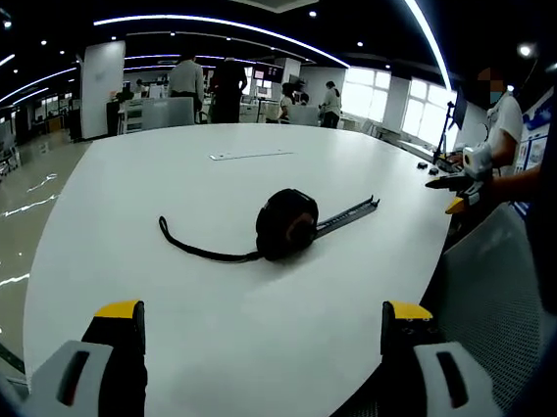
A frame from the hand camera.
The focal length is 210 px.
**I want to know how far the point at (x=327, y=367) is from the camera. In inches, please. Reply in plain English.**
6 in.

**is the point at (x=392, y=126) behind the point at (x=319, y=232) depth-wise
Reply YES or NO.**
YES

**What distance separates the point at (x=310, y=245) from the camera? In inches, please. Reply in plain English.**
Depth: 12 in.

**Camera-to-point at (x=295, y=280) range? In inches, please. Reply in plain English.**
Roughly 10 in from the viewpoint.

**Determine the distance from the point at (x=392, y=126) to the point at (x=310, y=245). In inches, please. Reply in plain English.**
Looks like 242 in.

